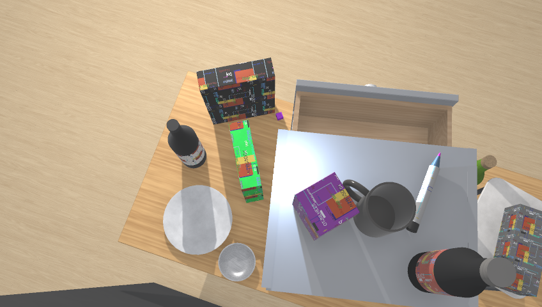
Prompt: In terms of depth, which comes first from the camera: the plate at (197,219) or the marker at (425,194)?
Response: marker

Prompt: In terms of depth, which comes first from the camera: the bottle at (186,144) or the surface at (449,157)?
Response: surface at (449,157)

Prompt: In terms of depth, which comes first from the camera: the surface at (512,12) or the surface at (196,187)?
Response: surface at (196,187)

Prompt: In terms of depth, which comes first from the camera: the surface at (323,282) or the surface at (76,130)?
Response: surface at (323,282)

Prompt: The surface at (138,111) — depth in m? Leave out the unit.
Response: 2.09

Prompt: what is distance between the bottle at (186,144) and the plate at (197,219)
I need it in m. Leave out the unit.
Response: 0.26

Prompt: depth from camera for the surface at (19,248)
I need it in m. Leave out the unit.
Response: 1.94

